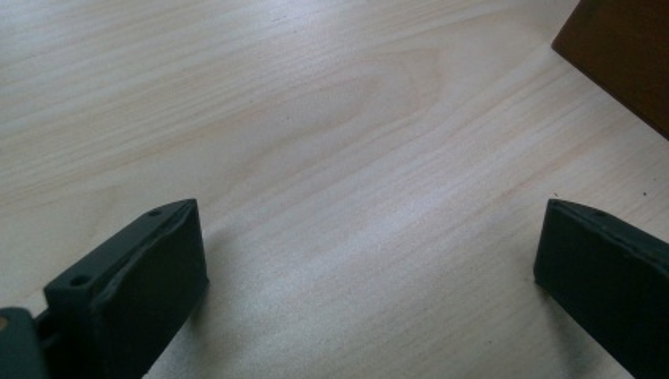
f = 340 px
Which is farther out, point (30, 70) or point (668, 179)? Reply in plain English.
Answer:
Point (30, 70) lies farther out.
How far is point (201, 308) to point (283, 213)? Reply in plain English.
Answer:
About 1.4 inches.
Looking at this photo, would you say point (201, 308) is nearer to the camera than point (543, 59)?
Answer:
yes
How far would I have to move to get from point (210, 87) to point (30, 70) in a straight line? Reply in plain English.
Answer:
That's roughly 2.9 inches.
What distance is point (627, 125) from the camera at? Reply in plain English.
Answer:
Somewhere near 4.6 inches.
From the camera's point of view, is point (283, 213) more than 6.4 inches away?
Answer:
no
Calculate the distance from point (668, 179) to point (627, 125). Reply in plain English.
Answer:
About 0.9 inches apart.
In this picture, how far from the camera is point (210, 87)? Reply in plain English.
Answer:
Roughly 5.1 inches from the viewpoint.
